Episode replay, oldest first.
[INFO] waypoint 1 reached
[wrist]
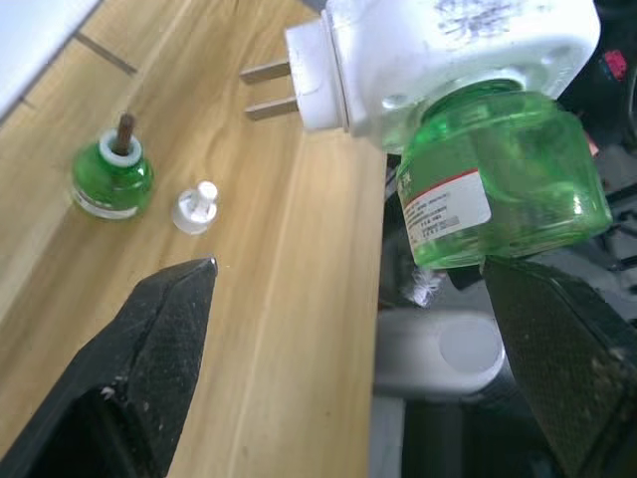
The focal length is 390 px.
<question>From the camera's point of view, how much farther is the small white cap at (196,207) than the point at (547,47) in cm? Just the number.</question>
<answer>17.8</answer>
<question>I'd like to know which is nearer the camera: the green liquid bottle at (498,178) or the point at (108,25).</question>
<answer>green liquid bottle at (498,178)</answer>
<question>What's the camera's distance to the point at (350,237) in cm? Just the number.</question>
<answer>35.2</answer>
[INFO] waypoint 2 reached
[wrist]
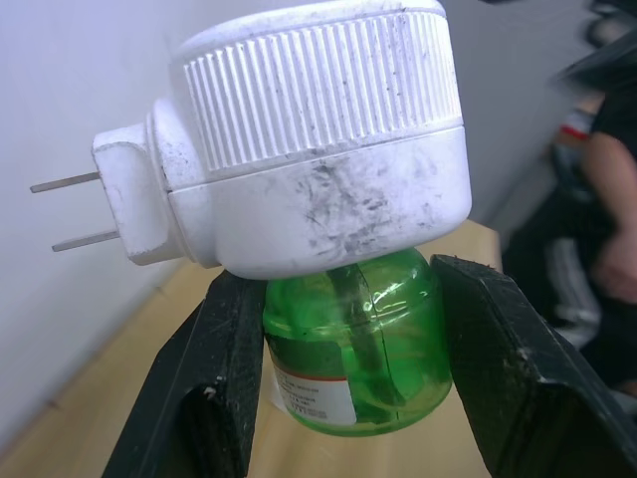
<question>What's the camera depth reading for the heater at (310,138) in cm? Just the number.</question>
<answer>6.1</answer>
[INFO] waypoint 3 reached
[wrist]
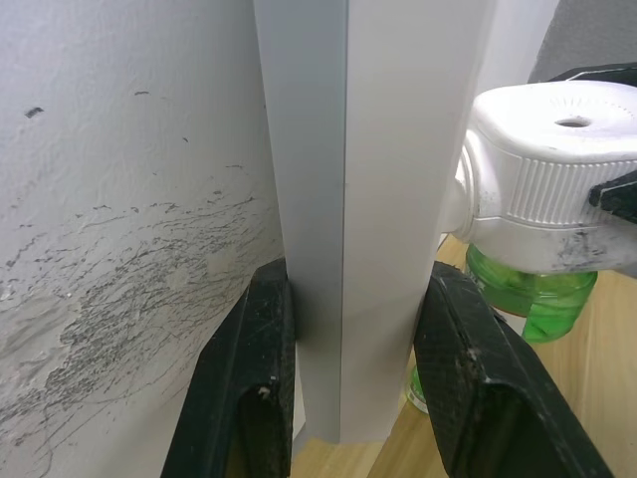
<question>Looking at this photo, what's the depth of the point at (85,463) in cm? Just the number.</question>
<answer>13.4</answer>
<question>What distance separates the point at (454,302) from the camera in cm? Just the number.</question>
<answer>7.0</answer>
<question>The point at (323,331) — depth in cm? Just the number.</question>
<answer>8.2</answer>
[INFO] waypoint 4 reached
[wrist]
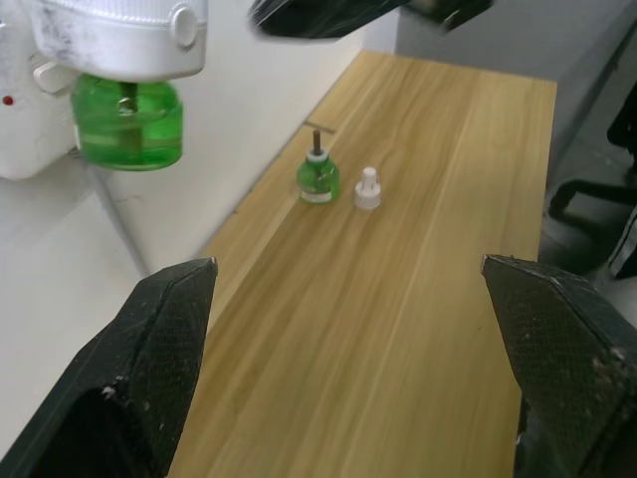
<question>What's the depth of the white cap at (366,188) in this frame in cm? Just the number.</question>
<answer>40.6</answer>
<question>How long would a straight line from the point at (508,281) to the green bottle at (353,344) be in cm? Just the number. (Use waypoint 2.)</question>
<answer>3.1</answer>
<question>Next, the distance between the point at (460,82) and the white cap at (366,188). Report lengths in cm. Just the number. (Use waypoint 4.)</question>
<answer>28.8</answer>
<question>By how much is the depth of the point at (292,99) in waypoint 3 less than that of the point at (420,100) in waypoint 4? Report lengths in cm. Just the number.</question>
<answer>49.2</answer>
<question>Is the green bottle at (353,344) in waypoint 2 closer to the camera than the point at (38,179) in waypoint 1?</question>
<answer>Yes.</answer>
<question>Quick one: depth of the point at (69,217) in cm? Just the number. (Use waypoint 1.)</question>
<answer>24.4</answer>
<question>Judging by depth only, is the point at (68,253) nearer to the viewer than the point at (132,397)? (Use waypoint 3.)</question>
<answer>Yes.</answer>
